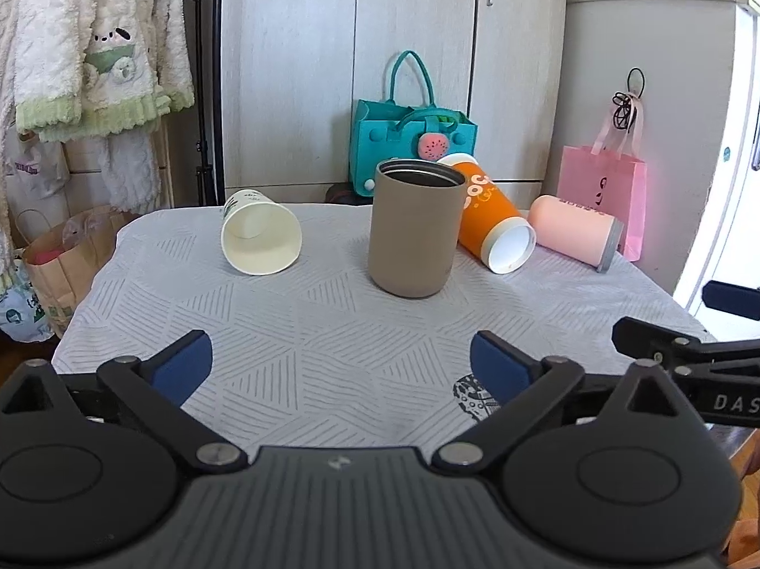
Could you tell me the width of the tan tumbler near 419,197?
1. 33.8 cm 2. 3.4 cm 3. 7.2 cm 4. 15.6 cm
3. 7.2 cm
Across, is the white paper cup near 259,232 bigger than 3.9 cm?
1. No 2. Yes
2. Yes
what depth is the tan tumbler near 419,197 at
1. 16.6 cm 2. 30.5 cm
2. 30.5 cm
The tan tumbler near 419,197: how long?
1. 11.8 cm 2. 18.3 cm 3. 28.4 cm 4. 7.6 cm
1. 11.8 cm
How far back from the lens is the teal bag near 388,130?
1. 176.3 cm 2. 90.5 cm
2. 90.5 cm
